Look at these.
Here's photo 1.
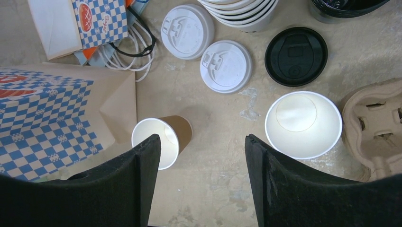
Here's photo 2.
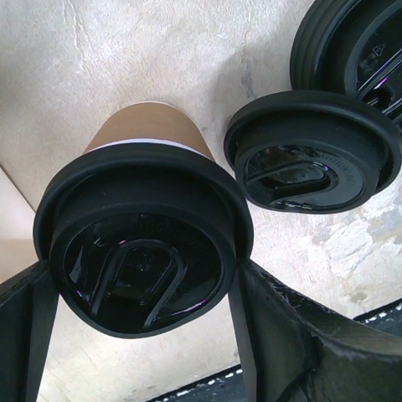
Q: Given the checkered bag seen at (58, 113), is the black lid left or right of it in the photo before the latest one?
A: right
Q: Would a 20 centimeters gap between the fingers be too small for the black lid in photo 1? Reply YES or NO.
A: NO
